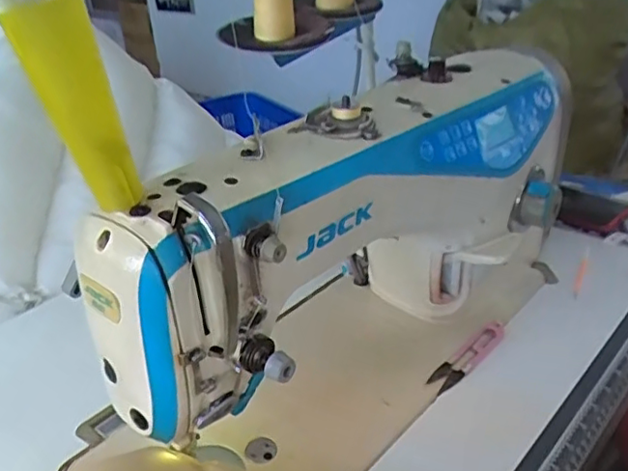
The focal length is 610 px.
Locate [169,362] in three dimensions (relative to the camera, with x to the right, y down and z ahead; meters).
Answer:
(-0.082, 0.072, 0.349)

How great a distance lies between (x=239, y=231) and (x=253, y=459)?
0.206 m

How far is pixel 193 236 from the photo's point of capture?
1.079ft

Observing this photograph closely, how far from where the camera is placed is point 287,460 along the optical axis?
0.463 meters

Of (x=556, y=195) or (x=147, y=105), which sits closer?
(x=556, y=195)

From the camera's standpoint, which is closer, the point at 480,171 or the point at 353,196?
the point at 353,196

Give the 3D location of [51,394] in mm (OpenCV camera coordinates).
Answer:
(-300, 182, 701)

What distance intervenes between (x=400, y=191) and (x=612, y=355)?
0.856 feet

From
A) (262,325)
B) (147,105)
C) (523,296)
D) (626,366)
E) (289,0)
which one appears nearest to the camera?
(262,325)

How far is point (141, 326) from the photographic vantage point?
33.5 cm

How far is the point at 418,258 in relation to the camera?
1.828 feet

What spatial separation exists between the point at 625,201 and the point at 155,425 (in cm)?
62.6

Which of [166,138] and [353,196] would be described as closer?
[353,196]

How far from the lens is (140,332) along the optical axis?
337 millimetres

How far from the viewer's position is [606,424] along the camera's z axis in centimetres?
48.7

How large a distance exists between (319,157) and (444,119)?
0.108 metres

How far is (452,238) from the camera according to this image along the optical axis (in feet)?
1.696

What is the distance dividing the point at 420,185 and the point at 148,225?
206 millimetres

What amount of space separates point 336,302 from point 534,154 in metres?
0.241

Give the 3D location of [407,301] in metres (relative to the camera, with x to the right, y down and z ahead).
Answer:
(0.092, 0.065, 0.604)

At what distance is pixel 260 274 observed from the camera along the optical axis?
0.368 m

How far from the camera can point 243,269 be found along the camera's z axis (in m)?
0.360

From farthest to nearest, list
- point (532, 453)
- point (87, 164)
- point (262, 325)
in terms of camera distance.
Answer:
point (532, 453) > point (262, 325) > point (87, 164)
